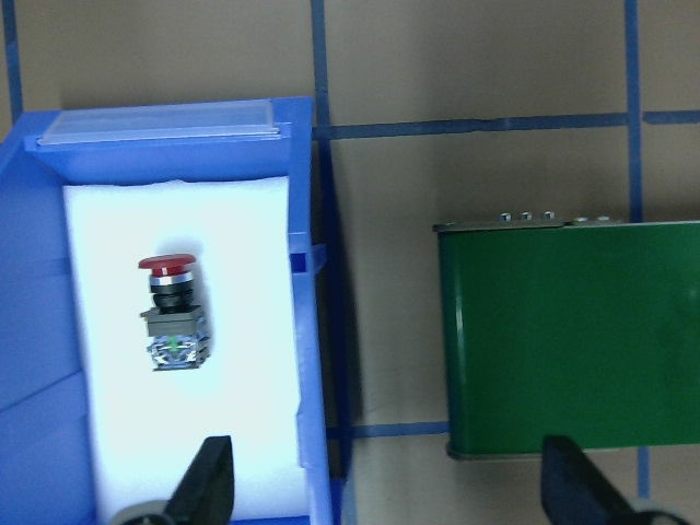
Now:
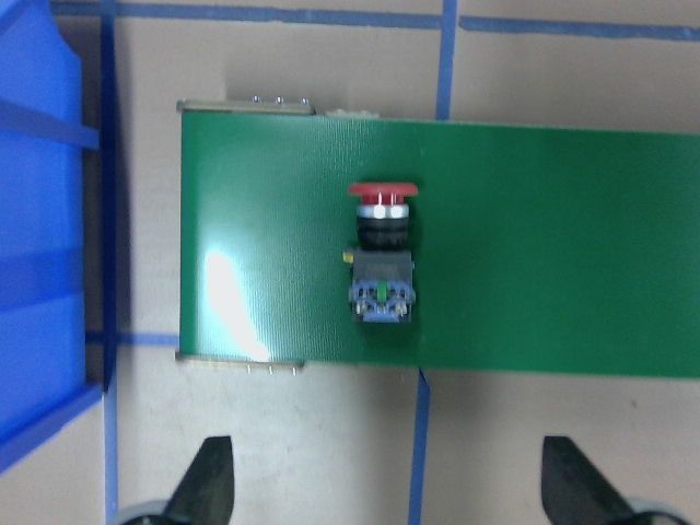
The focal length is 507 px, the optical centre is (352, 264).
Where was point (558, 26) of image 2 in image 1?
out of view
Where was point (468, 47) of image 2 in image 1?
[653, 139]
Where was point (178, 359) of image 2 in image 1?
[451, 457]
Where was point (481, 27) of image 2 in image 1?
[663, 120]
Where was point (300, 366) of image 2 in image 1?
hidden
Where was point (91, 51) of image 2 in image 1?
[313, 175]
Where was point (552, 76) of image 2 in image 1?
out of view
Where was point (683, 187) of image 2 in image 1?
out of view
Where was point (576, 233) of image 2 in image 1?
out of view
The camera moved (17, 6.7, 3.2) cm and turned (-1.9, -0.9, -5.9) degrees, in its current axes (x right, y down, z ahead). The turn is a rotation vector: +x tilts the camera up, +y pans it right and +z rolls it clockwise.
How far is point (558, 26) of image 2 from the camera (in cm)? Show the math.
In image 1: out of view, so can't triangulate
Depth by eye ≈ 35.5 cm
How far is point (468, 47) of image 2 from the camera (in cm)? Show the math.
In image 1: (653, 139)
Lens distortion: small
With the camera's turn undone = (653, 139) rotated by (1.9, 0.9, 5.9) degrees = (679, 152)
Parallax in x = 679 - 468 = 211 px
Pixels from centre = 679 - 352 = 327 px
Depth = (focal length · move right - pixels from centre · move ahead) / parallax = (507 · 17 - 327 · 3.2) / 211 = (8619 - 1046.4) / 211 = 7572.6 / 211 = 35.9 cm
